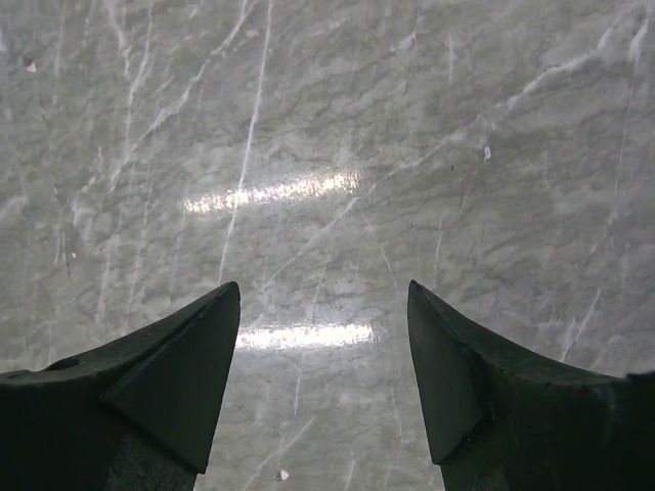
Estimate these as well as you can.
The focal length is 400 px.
Give the depth of the point at (395, 194) relative to the camera. Answer in centimetres. No need to be exact. Return JSON. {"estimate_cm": 25}
Which is farther away in this picture, the point at (418, 398) or the point at (95, 255)? Return JSON. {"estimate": "point at (95, 255)"}
Give me the depth of the point at (401, 168). Answer in centimetres. No need to be exact. Return JSON. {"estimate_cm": 25}
Along the viewing direction, how far away is the point at (12, 279) in centimetres? No need to be exact. Return JSON. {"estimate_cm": 36}
In this picture, how far from the camera is the point at (395, 359) in centimetres? No need to be exact. Return JSON. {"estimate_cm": 26}
How far away from the viewer does the point at (339, 54) sit in centimetres? No need to be exact. Return JSON. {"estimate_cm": 26}
Kindly provide the distance between the point at (395, 194) and the point at (395, 359). Answer in centimetres. No need to be exact. Return JSON. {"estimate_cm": 11}
